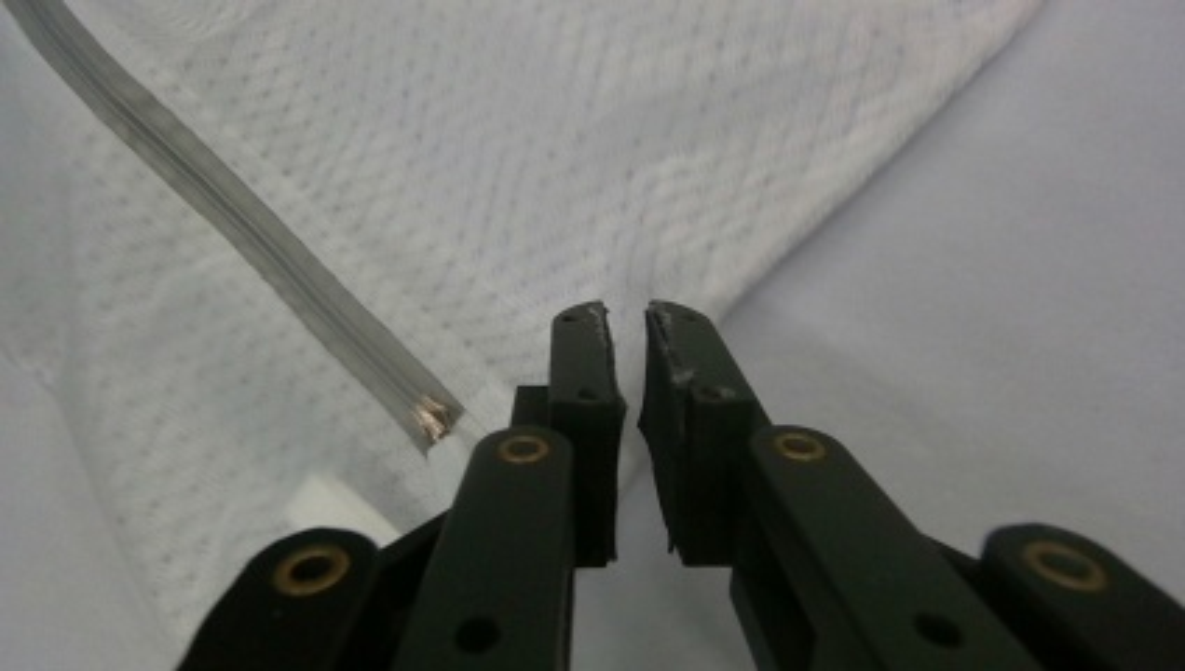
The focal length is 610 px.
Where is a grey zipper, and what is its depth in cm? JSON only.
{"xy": [359, 342], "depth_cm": 13.5}
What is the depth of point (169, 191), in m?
0.17
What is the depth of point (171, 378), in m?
0.15
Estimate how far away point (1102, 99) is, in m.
0.13
